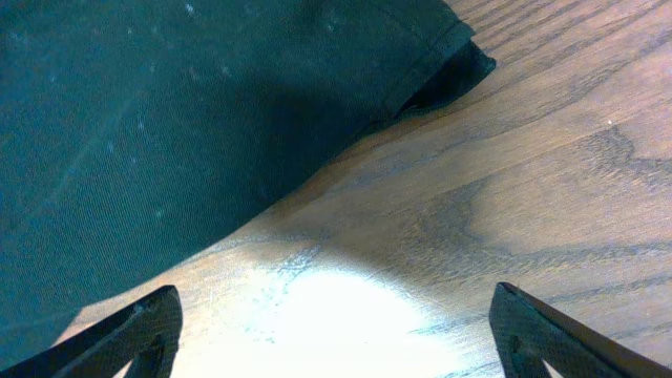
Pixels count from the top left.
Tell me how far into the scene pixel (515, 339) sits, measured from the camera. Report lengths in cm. Around 8.0 cm.
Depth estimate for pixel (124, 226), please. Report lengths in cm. Around 15.8 cm.
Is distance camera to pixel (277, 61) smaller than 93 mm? No.
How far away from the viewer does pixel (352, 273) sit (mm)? Around 150 mm.
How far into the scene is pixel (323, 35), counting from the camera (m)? Around 0.149 m.
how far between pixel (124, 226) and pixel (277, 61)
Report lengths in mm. Around 104 mm.
